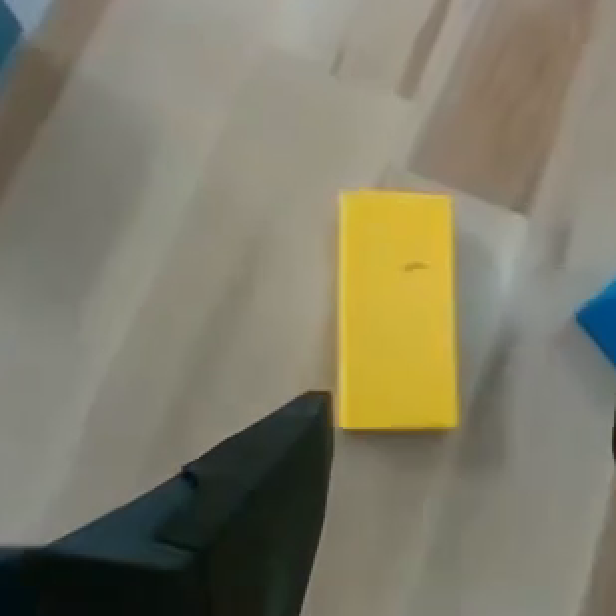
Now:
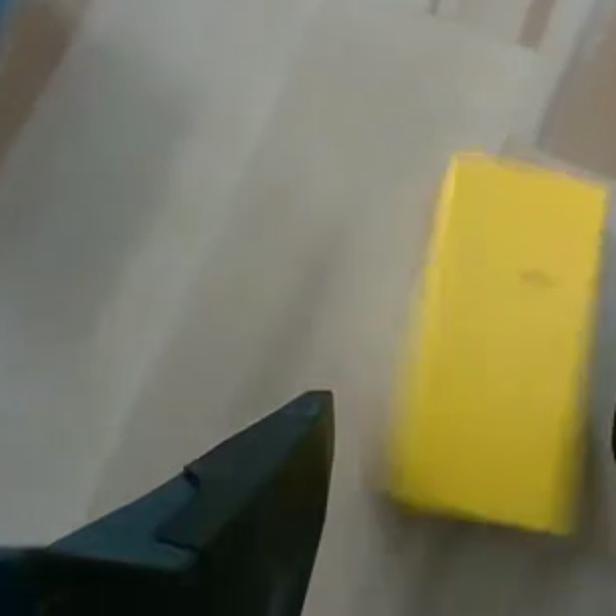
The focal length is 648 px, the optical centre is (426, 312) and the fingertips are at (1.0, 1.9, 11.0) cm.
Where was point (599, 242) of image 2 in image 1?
[451, 241]
